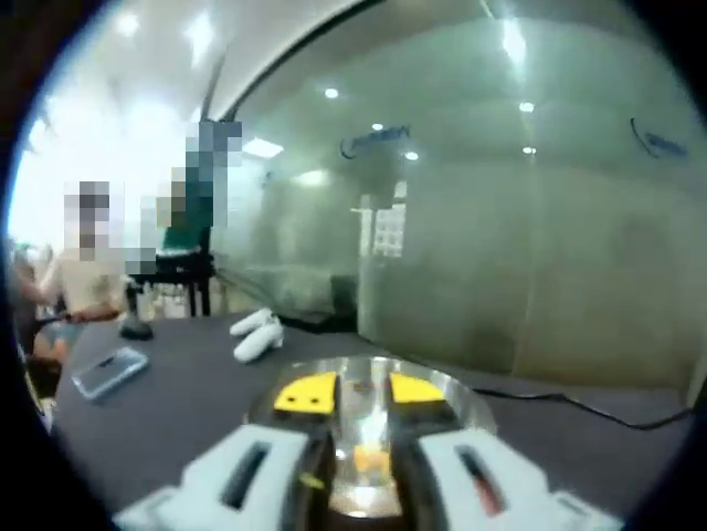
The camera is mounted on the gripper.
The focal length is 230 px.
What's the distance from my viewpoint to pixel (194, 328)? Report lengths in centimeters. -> 45.3 cm
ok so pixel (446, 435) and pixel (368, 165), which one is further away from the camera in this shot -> pixel (368, 165)
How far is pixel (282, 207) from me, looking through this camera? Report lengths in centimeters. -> 87.3 cm
